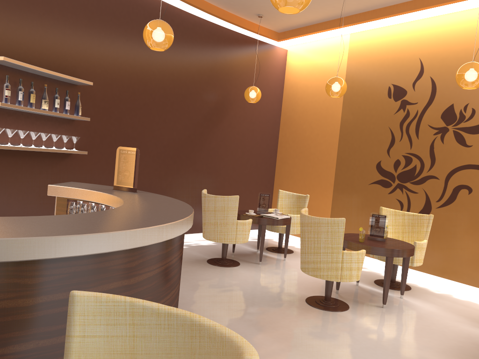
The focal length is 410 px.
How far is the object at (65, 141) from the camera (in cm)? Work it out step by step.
Edge pixels: (65, 135), (65, 149)
Physical span ≈ 17.3 cm
Span in pixels = 149 - 135 = 14 px
Distance from the camera = focal length * physical span / span in pixels = 410 * 17.3 / 14 = 506.6 cm
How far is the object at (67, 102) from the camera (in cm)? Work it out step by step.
Edge pixels: (68, 90), (66, 114)
Physical span ≈ 29.0 cm
Span in pixels = sqrt((68 - 66)^2 + (114 - 90)^2) = 24 px
Distance from the camera = focal length * physical span / span in pixels = 410 * 29.0 / 24 = 495.4 cm
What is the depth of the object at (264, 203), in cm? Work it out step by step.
Edge pixels: (265, 193), (263, 212)
Physical span ≈ 30.0 cm
Span in pixels = sqrt((265 - 263)^2 + (212 - 193)^2) = 19 px
Distance from the camera = focal length * physical span / span in pixels = 410 * 30.0 / 19 = 647.4 cm
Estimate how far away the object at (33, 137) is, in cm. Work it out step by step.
Edge pixels: (34, 131), (34, 146)
Physical span ≈ 16.6 cm
Span in pixels = 146 - 131 = 15 px
Distance from the camera = focal length * physical span / span in pixels = 410 * 16.6 / 15 = 453.7 cm
